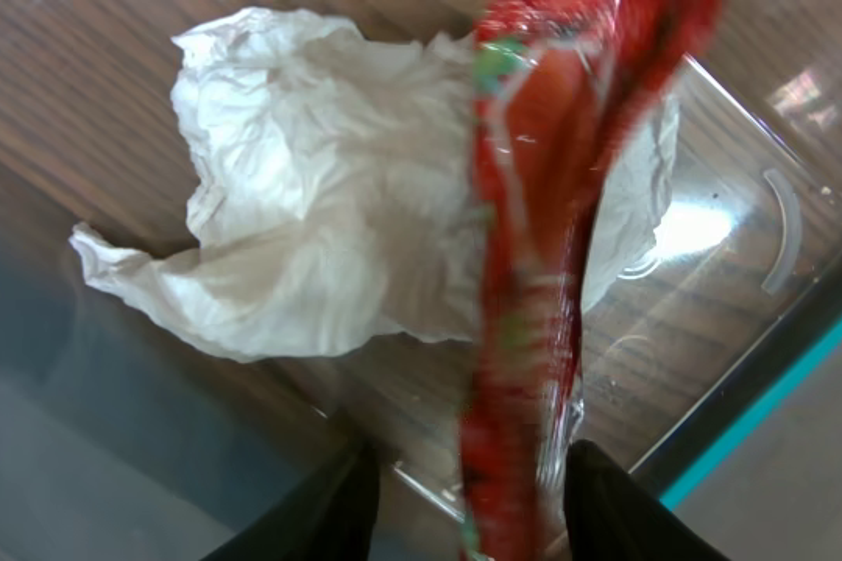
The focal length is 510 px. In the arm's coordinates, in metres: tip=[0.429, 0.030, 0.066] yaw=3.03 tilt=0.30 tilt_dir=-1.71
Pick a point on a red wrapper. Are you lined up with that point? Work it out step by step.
Red wrapper: pixel (546, 88)
Spot straight below the gripper: (469, 354)
Gap right in the picture ≈ 0.016 m
Gap up in the picture ≈ 0.072 m
Picture right, in the arm's axes = (cos(yaw), sin(yaw)) = (cos(3.03), sin(3.03)) = (-0.994, 0.111)
Picture up, in the arm's axes = (-sin(yaw), cos(yaw)) = (-0.111, -0.994)
Move = gap right × picture right + gap up × picture up = 0.016 × (-0.994, 0.111) + 0.072 × (-0.111, -0.994) = (-0.024, -0.070) m
Target = tip + move = (0.429, 0.030) + (-0.024, -0.070) = (0.405, -0.040) m
Distance to move = √((-0.024)² + (-0.070)²) = 0.074 m
Lined up (within 0.02 m)? 0.074 ≥ 0.02, so no
